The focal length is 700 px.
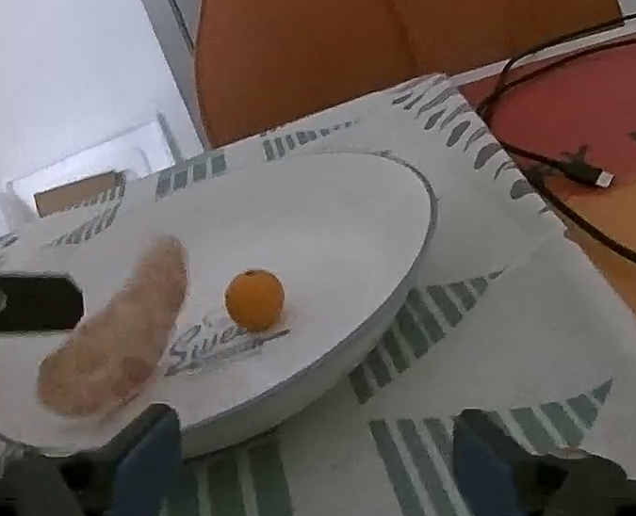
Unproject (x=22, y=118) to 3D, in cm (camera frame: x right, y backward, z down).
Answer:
(-75.2, -165.8, -35.5)

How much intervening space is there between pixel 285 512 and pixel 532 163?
9.11 inches

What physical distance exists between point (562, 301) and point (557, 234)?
0.114 feet

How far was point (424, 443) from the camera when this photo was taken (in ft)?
0.68

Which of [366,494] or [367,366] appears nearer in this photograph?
[366,494]

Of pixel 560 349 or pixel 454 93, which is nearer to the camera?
pixel 560 349

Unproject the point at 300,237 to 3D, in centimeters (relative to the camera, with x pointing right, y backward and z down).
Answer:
(-0.8, -32.4, -0.9)

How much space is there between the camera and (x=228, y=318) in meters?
0.30

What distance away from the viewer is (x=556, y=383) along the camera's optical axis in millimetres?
204

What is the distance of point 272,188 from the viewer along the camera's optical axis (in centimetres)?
34.7

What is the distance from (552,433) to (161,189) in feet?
1.24

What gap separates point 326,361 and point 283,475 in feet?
0.15

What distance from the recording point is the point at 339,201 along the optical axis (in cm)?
31.8

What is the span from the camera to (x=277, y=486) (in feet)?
0.70

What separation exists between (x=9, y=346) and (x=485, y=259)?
0.678 ft

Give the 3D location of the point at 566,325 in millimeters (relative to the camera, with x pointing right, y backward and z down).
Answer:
(81, -220, 22)

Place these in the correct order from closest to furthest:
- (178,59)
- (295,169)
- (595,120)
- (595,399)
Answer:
(595,399) → (295,169) → (595,120) → (178,59)

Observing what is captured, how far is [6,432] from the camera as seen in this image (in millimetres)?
219

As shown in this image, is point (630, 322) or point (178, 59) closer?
point (630, 322)

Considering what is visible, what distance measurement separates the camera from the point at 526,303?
0.790 feet

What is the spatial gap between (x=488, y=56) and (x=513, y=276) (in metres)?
0.55

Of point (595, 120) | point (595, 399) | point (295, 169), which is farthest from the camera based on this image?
point (595, 120)

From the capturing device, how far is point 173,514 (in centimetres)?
21.5
